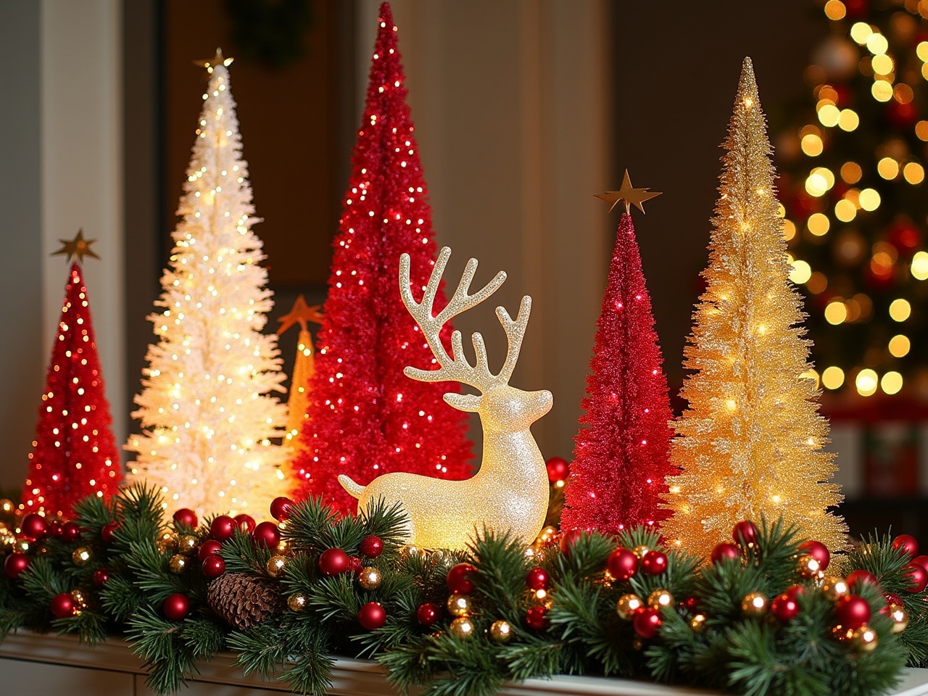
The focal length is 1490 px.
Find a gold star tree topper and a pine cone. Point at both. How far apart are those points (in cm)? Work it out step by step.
Gold star tree topper: at (627, 195), depth ≈ 129.3 cm
Pine cone: at (243, 599), depth ≈ 120.4 cm
Gap across the image ≈ 46.3 cm
Depth gap = 129.3 − 120.4 = 8.9 cm
Straight-line distance = √(gap across the image² + depth gap²) = √(46.3² + 8.9²) = 47.1 cm
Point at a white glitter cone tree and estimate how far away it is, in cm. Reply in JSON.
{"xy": [212, 338], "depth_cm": 144.9}
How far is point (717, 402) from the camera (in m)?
1.232
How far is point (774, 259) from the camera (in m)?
1.238
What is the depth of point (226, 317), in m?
1.448
